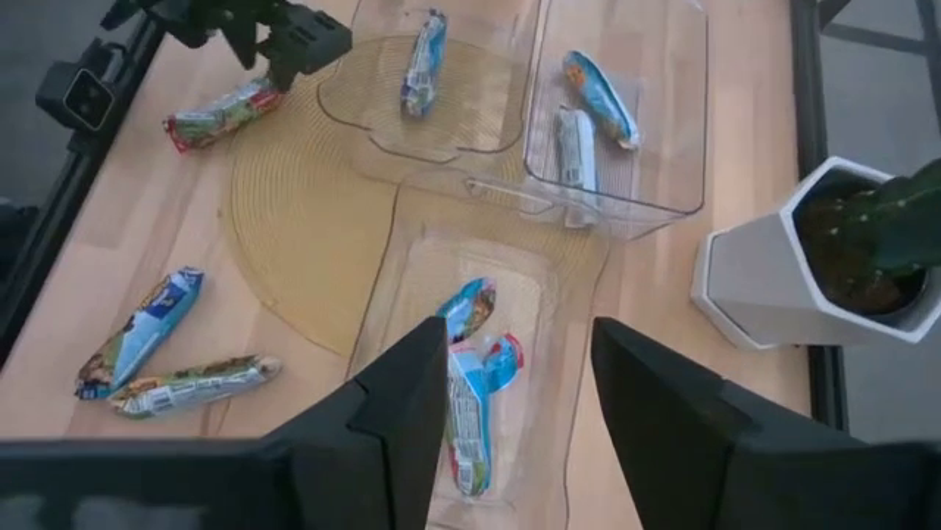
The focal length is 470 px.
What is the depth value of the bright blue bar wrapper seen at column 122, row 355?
From where the picture was taken, the bright blue bar wrapper seen at column 122, row 355 is about 382 millimeters away.
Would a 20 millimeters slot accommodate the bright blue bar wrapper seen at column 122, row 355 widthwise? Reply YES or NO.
NO.
